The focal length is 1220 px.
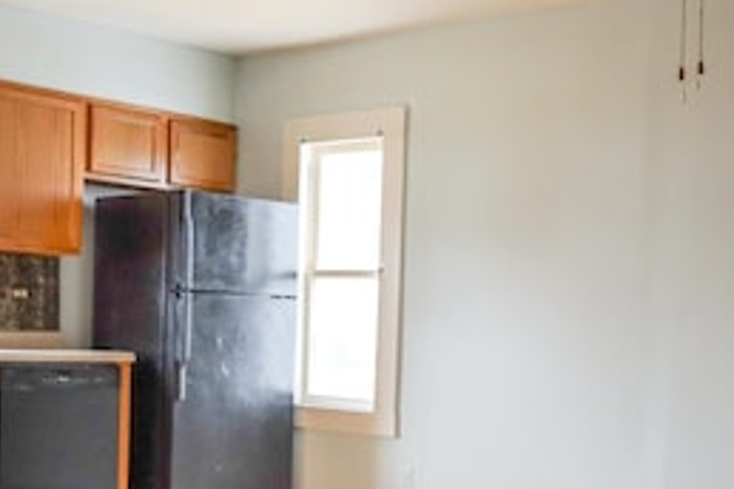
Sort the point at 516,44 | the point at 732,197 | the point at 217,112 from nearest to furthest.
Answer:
the point at 732,197 → the point at 516,44 → the point at 217,112

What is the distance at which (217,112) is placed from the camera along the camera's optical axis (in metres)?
6.85

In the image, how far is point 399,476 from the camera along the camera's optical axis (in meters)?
5.85

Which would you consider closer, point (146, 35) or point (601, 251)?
point (601, 251)

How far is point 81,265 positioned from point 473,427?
7.26ft

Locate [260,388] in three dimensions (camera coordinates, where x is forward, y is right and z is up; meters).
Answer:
(6.17, -0.52, -0.72)

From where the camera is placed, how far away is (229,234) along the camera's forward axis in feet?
20.0

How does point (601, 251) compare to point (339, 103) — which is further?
point (339, 103)

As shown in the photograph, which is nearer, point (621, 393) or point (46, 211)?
point (621, 393)

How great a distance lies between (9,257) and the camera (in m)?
6.20

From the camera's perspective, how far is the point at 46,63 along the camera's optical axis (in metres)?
6.16

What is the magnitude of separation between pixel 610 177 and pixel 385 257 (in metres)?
1.34

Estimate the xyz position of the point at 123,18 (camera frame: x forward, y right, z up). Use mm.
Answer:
(6167, -1127, 1054)

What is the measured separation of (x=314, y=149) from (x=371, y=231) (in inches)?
21.5

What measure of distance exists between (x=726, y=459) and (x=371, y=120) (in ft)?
8.31

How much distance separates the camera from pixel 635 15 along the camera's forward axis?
16.7 feet

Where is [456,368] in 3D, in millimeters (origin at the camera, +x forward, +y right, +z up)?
(5650, 415, -573)

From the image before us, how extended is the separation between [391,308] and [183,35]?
176 centimetres

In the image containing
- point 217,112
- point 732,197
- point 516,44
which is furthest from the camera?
point 217,112

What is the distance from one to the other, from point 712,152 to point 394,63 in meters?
1.87

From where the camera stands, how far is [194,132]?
6.70 metres

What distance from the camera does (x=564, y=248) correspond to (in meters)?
5.26

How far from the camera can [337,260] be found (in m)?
6.43
